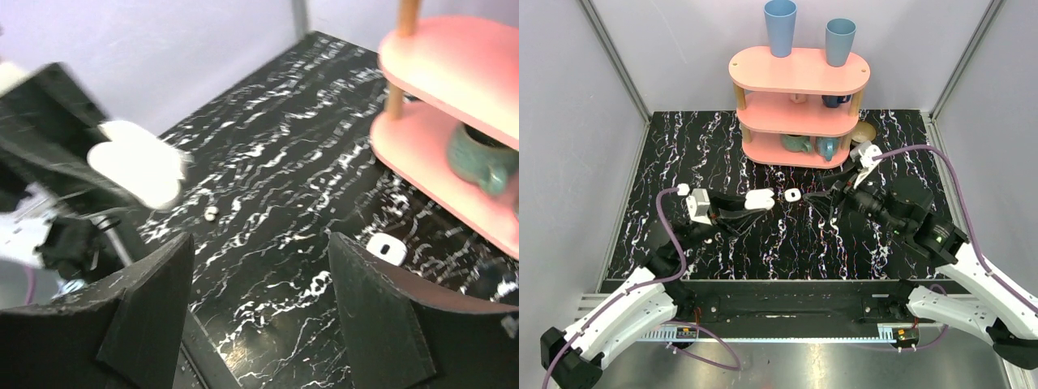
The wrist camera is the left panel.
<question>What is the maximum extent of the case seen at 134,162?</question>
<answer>6.6 cm end to end.</answer>
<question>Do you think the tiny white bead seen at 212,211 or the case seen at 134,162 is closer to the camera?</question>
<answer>The case is nearer the lens.</answer>
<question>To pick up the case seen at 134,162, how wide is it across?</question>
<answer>Approximately 4.1 cm.</answer>
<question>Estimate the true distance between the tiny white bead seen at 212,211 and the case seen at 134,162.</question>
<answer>They're about 40.1 cm apart.</answer>
